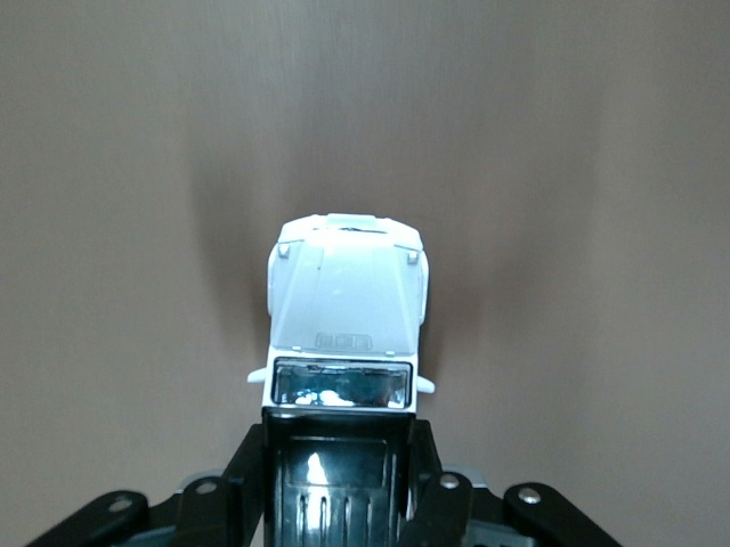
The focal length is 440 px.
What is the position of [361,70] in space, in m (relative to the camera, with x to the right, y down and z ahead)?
(-0.003, -0.070, 0.147)

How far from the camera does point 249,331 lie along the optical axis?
0.550ft

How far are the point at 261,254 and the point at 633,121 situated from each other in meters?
0.138

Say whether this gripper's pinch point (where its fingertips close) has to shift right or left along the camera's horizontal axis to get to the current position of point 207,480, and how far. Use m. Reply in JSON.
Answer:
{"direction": "left", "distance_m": 0.033}

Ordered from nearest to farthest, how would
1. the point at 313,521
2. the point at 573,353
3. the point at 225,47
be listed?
1. the point at 313,521
2. the point at 225,47
3. the point at 573,353

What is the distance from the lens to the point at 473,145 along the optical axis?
0.153m

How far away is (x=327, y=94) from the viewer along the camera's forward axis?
14.9 cm

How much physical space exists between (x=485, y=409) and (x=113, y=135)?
0.170 m

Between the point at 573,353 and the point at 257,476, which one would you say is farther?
the point at 573,353

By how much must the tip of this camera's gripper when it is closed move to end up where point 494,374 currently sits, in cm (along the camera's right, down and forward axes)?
(5.9, -2.5, 0.7)

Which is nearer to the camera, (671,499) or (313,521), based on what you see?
(313,521)

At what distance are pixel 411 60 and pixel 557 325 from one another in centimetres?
10.9

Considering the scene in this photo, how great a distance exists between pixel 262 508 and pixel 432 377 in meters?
0.075

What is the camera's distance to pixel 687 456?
18.0 cm

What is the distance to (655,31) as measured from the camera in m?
0.145

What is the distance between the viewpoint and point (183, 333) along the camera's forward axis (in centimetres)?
16.8

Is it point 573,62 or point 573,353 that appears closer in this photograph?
point 573,62

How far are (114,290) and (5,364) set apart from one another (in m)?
0.055

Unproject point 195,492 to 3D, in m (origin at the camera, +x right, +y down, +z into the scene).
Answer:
(-0.044, 0.055, 0.112)

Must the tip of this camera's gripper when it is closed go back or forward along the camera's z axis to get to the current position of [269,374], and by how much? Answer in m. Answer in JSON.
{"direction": "back", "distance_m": 0.039}

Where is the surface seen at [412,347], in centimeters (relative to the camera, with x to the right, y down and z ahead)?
(1.3, 2.0, 12.9)

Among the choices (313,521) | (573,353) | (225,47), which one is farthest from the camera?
(573,353)

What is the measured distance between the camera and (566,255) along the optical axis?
0.161 metres

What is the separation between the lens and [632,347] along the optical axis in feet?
0.556

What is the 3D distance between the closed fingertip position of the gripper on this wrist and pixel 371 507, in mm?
41

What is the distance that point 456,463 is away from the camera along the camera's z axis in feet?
0.590

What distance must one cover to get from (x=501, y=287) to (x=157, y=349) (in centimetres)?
13.2
